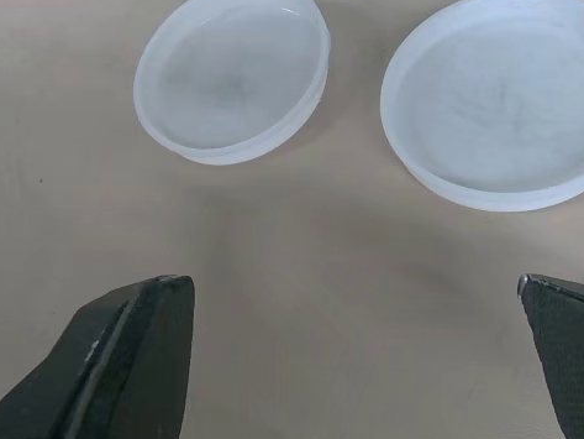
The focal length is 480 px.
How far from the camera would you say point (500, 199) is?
11.5 centimetres

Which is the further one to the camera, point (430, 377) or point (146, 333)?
point (430, 377)

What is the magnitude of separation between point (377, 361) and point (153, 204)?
8.2 centimetres

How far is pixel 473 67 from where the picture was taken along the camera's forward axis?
136mm

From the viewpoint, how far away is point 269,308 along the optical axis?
0.124 metres

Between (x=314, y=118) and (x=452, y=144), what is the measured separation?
0.138 feet

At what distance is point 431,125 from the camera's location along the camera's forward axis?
0.428 ft

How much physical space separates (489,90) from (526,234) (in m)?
0.042

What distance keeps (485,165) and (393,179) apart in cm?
2.4

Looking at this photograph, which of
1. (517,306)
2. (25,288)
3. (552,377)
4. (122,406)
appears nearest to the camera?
(122,406)

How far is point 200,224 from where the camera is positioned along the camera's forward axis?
143 mm

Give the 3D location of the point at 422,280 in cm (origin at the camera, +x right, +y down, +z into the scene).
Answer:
(3.2, 1.5, 11.7)

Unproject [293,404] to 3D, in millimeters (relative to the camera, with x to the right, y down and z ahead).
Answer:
(0, 42, 108)

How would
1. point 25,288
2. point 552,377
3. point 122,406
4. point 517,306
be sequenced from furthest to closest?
point 25,288 > point 517,306 > point 552,377 > point 122,406

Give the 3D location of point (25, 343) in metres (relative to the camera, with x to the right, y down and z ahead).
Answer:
(-0.079, 0.037, 0.143)

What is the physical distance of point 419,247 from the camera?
12.1 cm

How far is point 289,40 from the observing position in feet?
0.530

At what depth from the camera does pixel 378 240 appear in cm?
12.5

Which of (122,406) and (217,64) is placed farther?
(217,64)

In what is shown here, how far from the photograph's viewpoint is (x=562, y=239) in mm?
113

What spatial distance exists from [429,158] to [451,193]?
0.043 ft

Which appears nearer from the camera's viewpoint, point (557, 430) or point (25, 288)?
point (557, 430)

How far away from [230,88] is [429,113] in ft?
0.216
